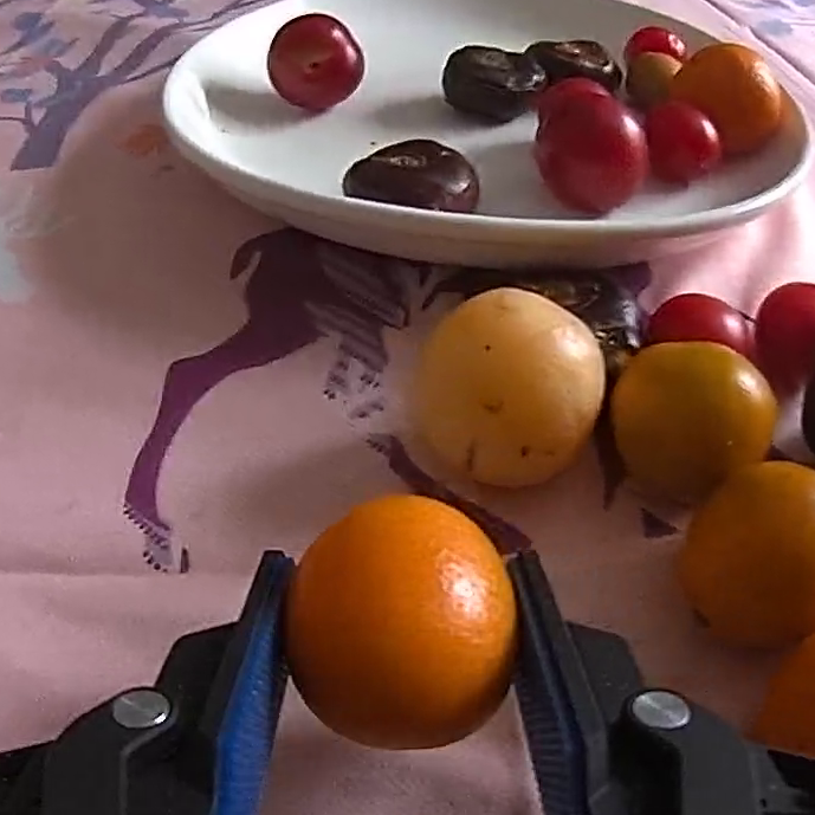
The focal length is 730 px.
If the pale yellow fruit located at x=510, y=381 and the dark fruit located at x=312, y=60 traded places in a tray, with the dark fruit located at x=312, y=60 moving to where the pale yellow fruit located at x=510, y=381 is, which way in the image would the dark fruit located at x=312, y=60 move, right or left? right
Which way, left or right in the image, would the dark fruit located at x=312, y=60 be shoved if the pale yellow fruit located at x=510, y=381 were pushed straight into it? left
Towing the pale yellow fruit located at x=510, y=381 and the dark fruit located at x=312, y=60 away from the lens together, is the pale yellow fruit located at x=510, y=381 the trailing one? yes
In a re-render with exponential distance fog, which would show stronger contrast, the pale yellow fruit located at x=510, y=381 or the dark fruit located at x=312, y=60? the pale yellow fruit
